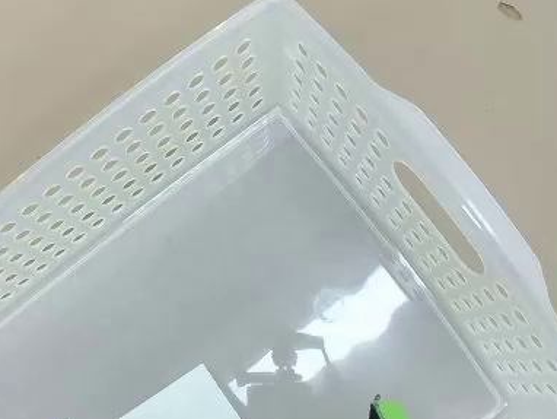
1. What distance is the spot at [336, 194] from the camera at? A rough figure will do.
25 cm
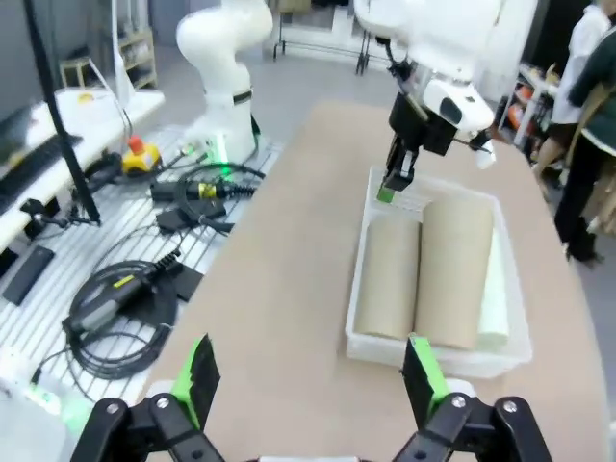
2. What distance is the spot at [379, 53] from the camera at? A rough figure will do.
345 cm
